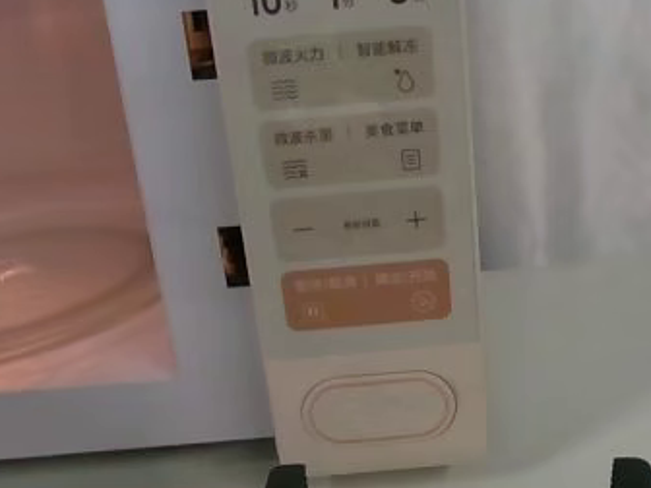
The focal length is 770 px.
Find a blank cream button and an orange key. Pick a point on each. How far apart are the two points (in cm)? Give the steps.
Blank cream button: pixel (380, 407), depth ~ 28.3 cm
Orange key: pixel (369, 299), depth ~ 26.8 cm
Difference in the image plane ~ 4.2 cm
Depth difference = 28.3 - 26.8 = 1.5 cm
Straight-line distance = sqrt(difference in the image plane**2 + depth difference**2) = sqrt(4.2**2 + 1.5**2) = 4.5 cm
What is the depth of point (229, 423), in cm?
31.3
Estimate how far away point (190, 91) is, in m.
0.244
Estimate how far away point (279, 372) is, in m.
0.277
